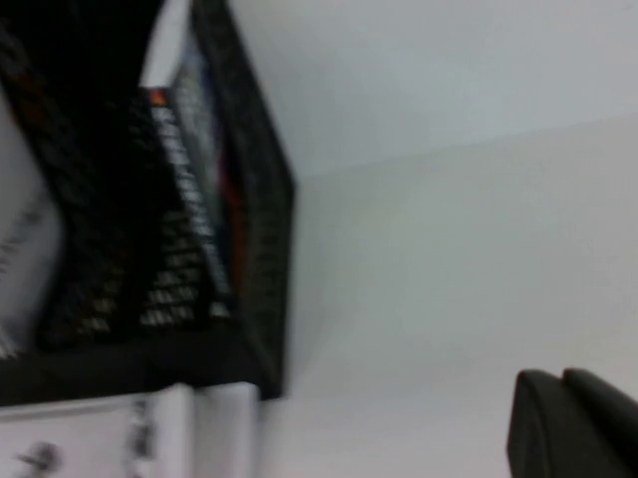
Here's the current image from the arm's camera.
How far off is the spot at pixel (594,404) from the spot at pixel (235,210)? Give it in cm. Approx. 37.5 centimetres
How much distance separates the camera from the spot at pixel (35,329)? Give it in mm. Approx. 512 millimetres
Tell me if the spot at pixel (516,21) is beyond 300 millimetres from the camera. Yes
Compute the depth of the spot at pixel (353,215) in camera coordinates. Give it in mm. Approx. 586 millimetres
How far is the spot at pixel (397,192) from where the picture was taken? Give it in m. Approx. 0.595 metres
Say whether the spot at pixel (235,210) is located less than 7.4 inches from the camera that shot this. No
